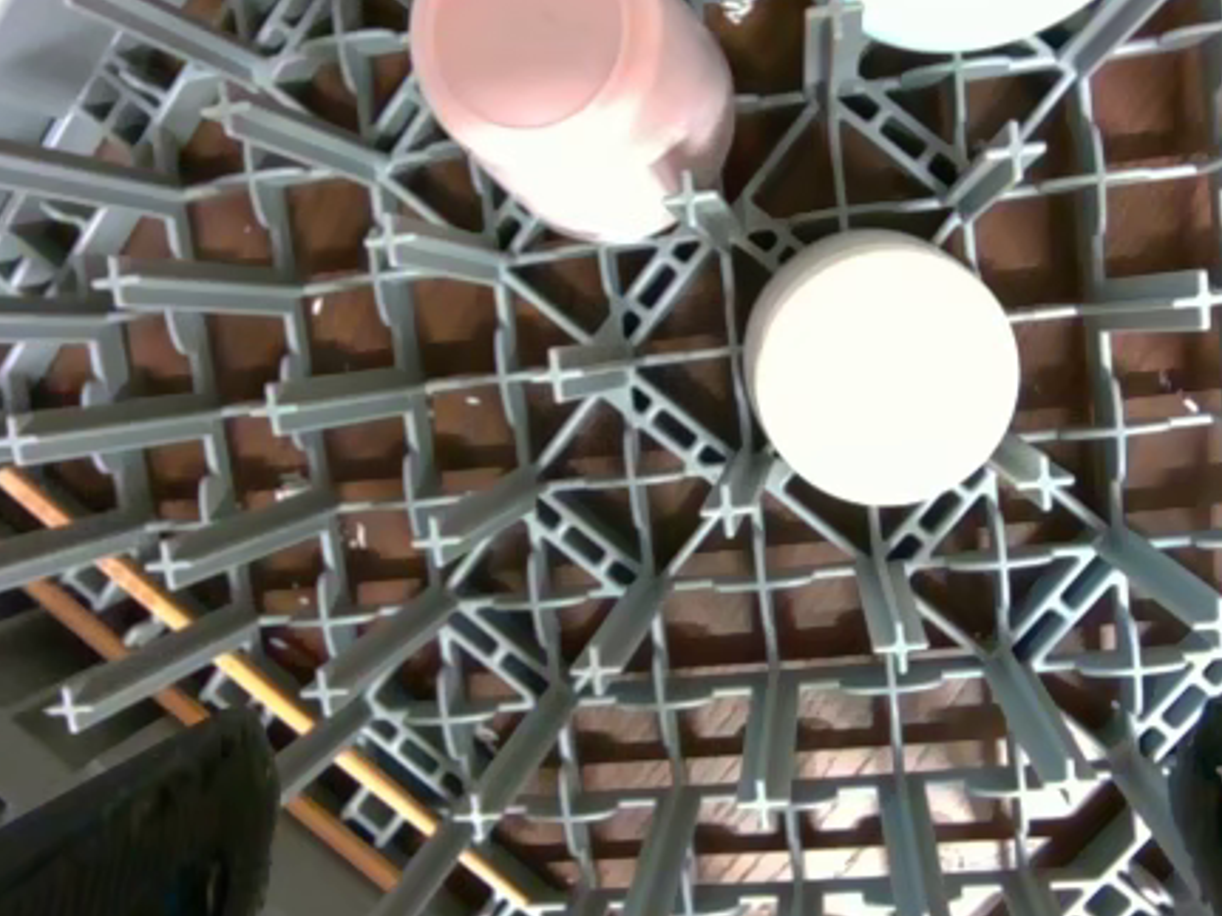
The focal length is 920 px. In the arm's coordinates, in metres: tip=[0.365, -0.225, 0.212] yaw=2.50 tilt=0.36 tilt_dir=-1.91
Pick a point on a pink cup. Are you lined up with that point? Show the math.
Pink cup: at (565, 55)
Going straight down, the gripper lands at: (786, 500)
Gap right in the picture ≈ -0.044 m
Gap up in the picture ≈ 0.108 m
Picture right, in the arm's axes = (cos(yaw), sin(yaw)) = (cos(2.50), sin(2.50)) = (-0.801, 0.598)
Picture up, in the arm's axes = (-sin(yaw), cos(yaw)) = (-0.598, -0.801)
Move = gap right × picture right + gap up × picture up = -0.044 × (-0.801, 0.598) + 0.108 × (-0.598, -0.801) = (-0.029, -0.113) m
New position = tip + move = (0.365, -0.225) + (-0.029, -0.113) = (0.336, -0.338) m
Distance to move = √((-0.029)² + (-0.113)²) = 0.117 m
Lined up (within 0.02 m)? 0.117 ≥ 0.02, so no
